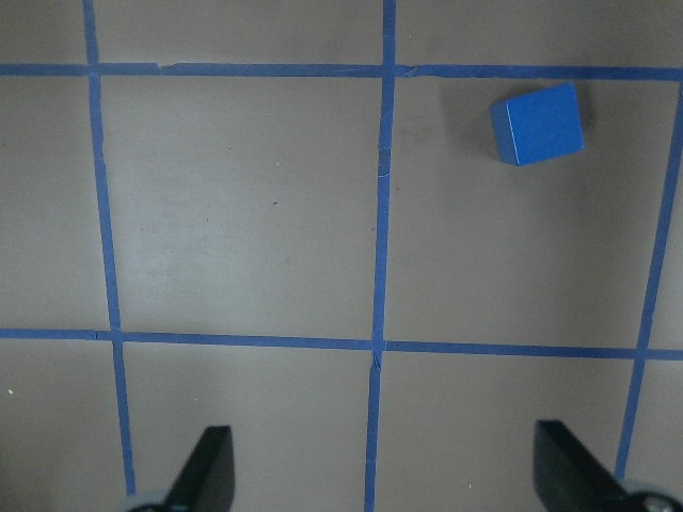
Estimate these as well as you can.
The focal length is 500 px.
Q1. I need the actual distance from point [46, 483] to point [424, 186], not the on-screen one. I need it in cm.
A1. 48.8 centimeters

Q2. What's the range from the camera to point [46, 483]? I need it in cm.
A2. 51.1 centimeters

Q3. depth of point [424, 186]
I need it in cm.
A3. 42.2 centimeters

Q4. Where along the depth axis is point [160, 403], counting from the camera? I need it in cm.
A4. 48.3 centimeters

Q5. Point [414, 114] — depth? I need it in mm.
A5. 409 millimeters

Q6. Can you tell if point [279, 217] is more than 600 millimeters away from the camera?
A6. no

